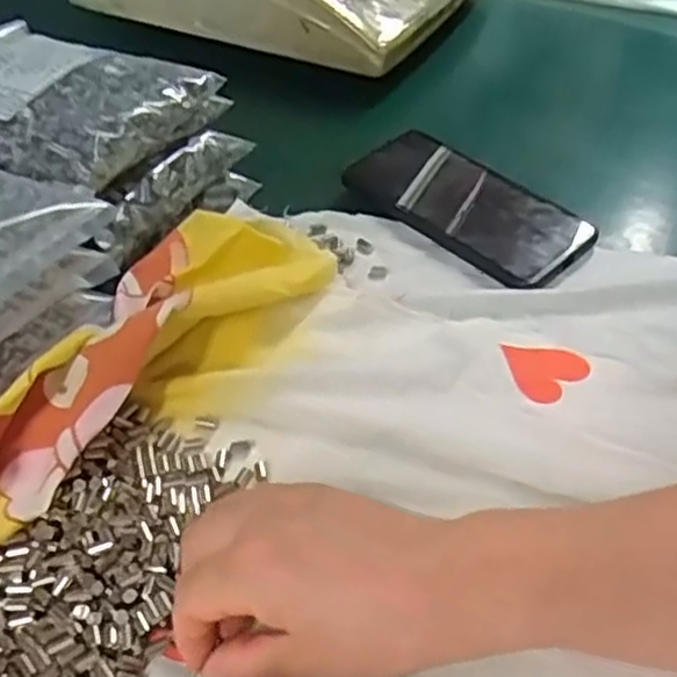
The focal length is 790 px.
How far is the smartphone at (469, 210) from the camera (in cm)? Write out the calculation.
Edge pixels: (367, 153), (570, 265)
True size parallel to the image plane ≈ 15.3 cm
Size in pixels = √((570 - 367)² + (265 - 153)²) = 232 px
Depth = focal length × true size / size in pixels = 790 × 15.3 / 232 = 52.1 cm
